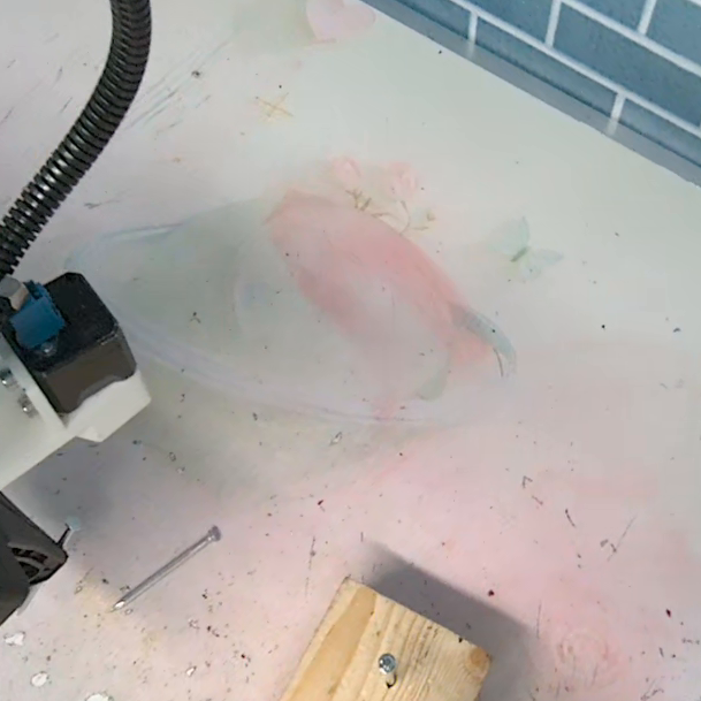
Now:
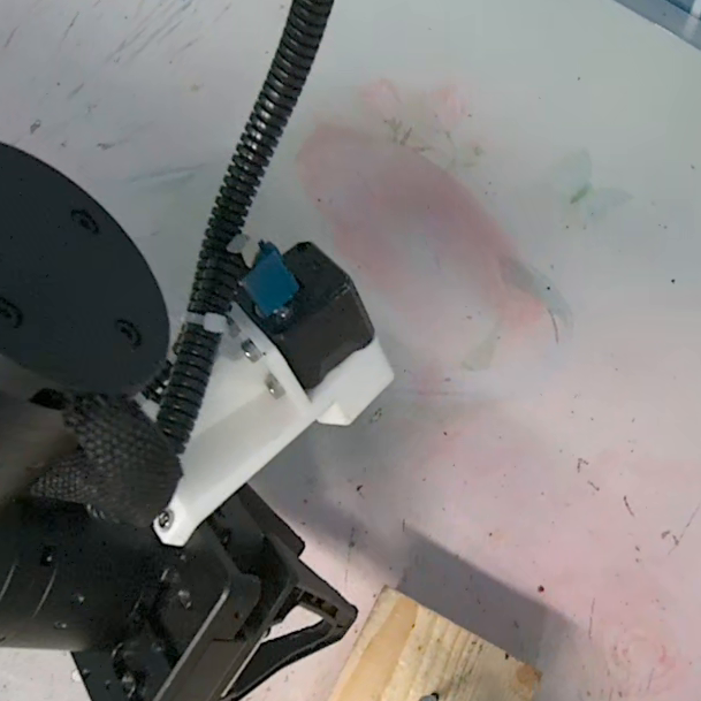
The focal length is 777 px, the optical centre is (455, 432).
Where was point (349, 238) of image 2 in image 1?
[313, 286]
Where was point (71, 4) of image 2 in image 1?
[67, 88]
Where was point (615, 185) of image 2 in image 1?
[550, 248]
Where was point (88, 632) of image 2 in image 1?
moved
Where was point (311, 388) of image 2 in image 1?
moved
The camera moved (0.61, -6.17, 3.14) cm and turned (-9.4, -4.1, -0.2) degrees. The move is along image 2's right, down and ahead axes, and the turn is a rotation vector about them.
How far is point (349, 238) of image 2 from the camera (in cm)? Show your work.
Same point in image 1: (313, 286)
Lens distortion: small, but non-square pixels can throw off triangulation
Depth ~ 43.5 cm
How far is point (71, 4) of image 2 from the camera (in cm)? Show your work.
Same point in image 1: (67, 88)
Lens distortion: small, but non-square pixels can throw off triangulation
Depth ~ 46.8 cm
